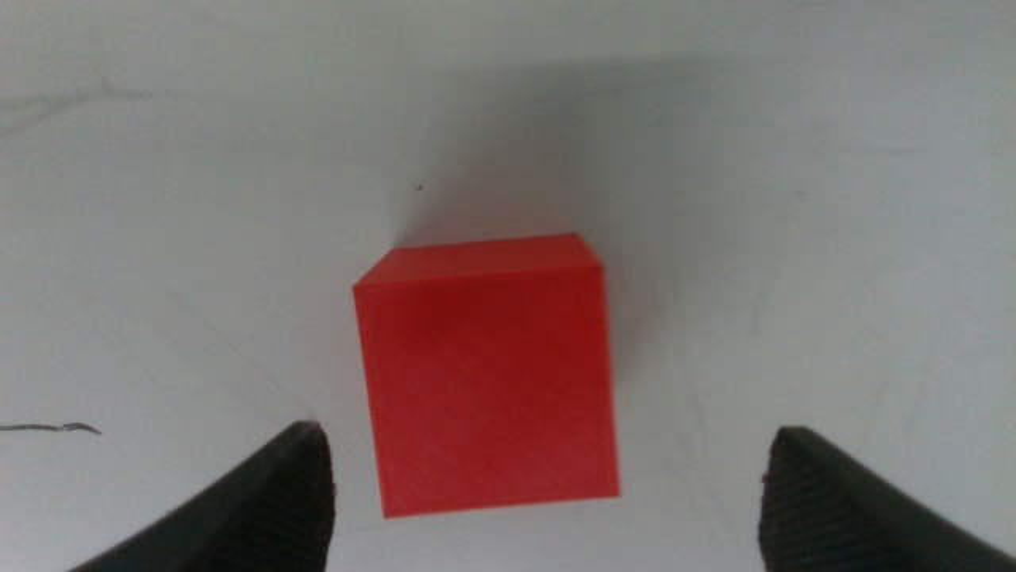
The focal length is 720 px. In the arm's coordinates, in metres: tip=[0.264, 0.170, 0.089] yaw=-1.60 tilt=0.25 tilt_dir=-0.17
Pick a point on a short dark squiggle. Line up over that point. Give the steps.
Short dark squiggle: pixel (38, 428)
Going straight down, the gripper lands at: (532, 439)
Error right in the picture: about -0.125 m
Error up in the picture: about -0.010 m
Picture right, in the arm's axes = (cos(yaw), sin(yaw)) = (cos(-1.60), sin(-1.60)) = (-0.029, -1.000)
Picture up, in the arm's axes = (-sin(yaw), cos(yaw)) = (1.000, -0.029)
Move = error right * picture right + error up * picture up = -0.125 * (-0.029, -1.000) + (-0.010) * (1.000, -0.029) = (-0.006, 0.125) m
Goal = tip + move = (0.264, 0.170) + (-0.006, 0.125) = (0.258, 0.295) m
Length of the move = sqrt((-0.006)^2 + 0.125^2) = 0.125 m
Already lined up (within 0.02 m)? 0.125 >= 0.02, so no
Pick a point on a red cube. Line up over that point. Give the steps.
Red cube: pixel (483, 374)
Going straight down, the gripper lands at: (532, 439)
Error right in the picture: about -0.009 m
Error up in the picture: about 0.014 m
Picture right, in the arm's axes = (cos(yaw), sin(yaw)) = (cos(-1.60), sin(-1.60)) = (-0.029, -1.000)
Picture up, in the arm's axes = (-sin(yaw), cos(yaw)) = (1.000, -0.029)
Move = error right * picture right + error up * picture up = -0.009 * (-0.029, -1.000) + 0.014 * (1.000, -0.029) = (0.014, 0.009) m
Goal = tip + move = (0.264, 0.170) + (0.014, 0.009) = (0.278, 0.179) m
Length of the move = sqrt(0.014^2 + 0.009^2) = 0.017 m
Already lined up (within 0.02 m)? 0.017 < 0.02, so yes
